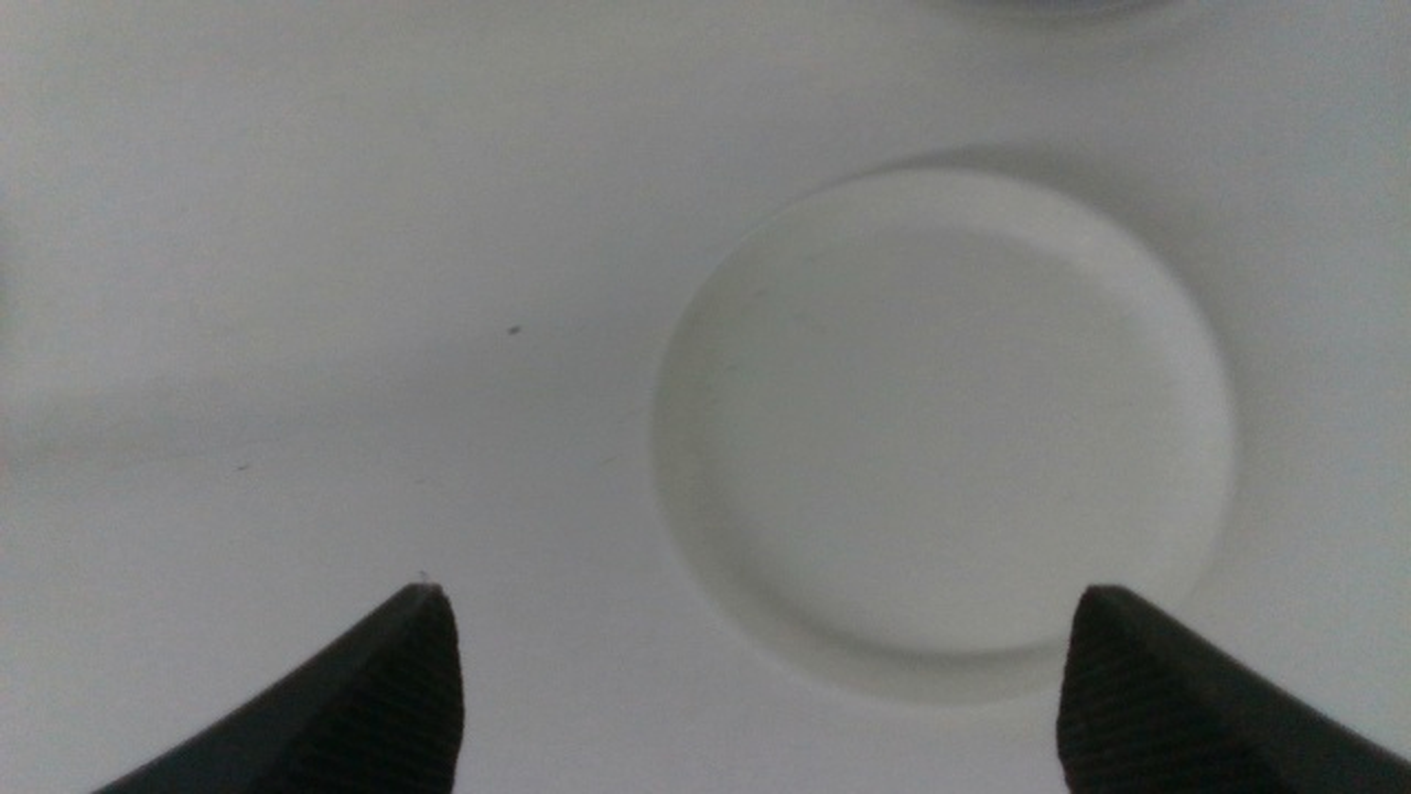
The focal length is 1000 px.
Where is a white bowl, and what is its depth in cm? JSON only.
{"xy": [944, 431], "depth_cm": 34.1}
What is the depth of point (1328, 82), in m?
0.35
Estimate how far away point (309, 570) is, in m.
0.38
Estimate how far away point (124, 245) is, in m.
0.45
